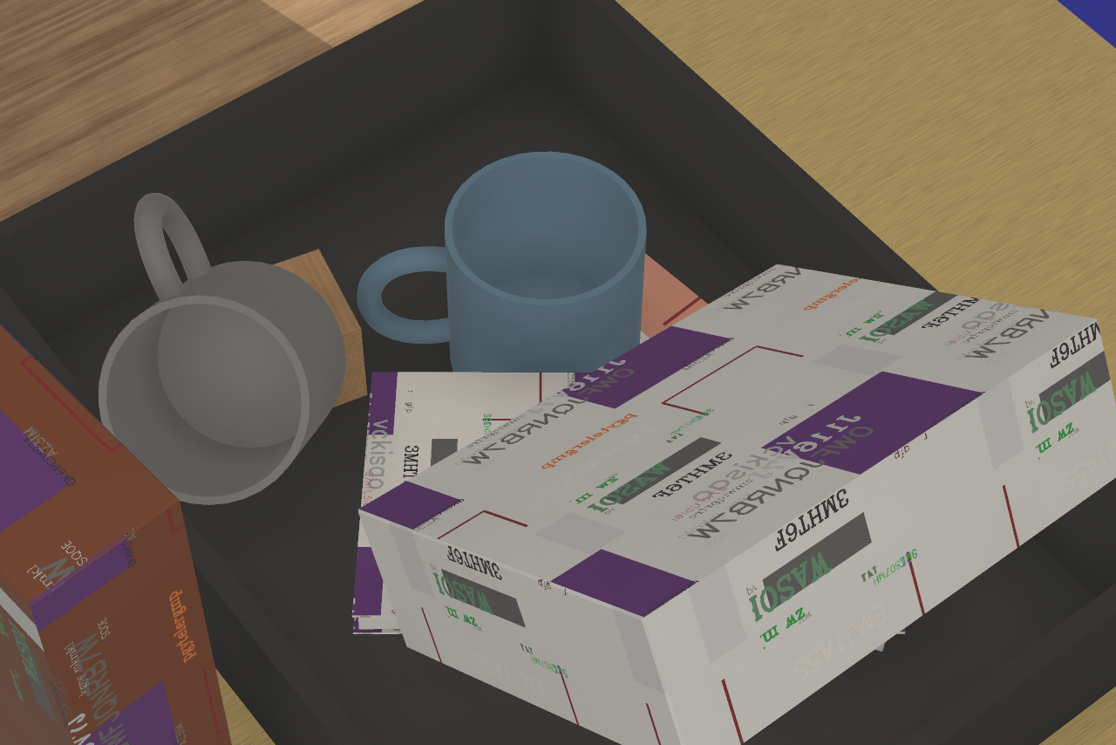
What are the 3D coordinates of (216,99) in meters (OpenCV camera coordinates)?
(-0.277, -0.222, 1.910)

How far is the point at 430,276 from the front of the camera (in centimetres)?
101.8

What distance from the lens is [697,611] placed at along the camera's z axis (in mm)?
692

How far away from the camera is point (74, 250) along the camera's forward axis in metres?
0.97

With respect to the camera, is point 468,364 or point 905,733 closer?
point 905,733

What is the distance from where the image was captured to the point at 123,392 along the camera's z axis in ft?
2.87

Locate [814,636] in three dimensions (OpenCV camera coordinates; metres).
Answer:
(0.079, 0.081, 0.722)

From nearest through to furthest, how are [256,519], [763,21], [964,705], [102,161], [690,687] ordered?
[690,687], [964,705], [256,519], [763,21], [102,161]

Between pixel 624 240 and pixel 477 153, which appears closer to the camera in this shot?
pixel 624 240

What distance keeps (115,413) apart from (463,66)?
271 mm

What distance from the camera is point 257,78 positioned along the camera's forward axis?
1924mm

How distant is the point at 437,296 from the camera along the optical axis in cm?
101.2

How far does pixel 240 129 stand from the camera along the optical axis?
38.70 inches

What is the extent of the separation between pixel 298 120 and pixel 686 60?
20.1 centimetres

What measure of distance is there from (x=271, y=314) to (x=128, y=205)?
147 mm

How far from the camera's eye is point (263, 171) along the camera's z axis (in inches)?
39.82

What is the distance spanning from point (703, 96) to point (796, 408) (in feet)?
0.80

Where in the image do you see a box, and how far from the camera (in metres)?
(746,502), 0.729 metres
